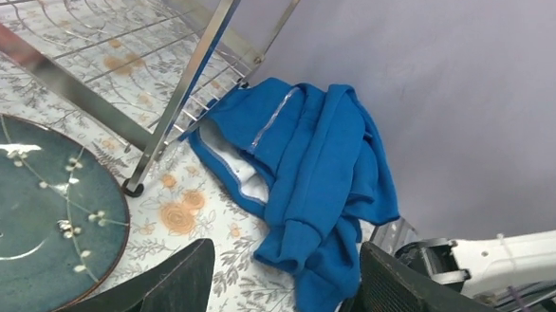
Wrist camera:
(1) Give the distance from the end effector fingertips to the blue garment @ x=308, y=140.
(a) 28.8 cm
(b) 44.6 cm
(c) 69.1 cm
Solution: (b)
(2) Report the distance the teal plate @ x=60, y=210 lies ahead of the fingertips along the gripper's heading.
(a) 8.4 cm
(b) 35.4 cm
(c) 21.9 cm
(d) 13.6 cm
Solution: (d)
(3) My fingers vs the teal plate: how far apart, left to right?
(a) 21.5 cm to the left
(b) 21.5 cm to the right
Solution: (a)
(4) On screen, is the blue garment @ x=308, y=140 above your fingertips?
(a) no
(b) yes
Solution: (b)
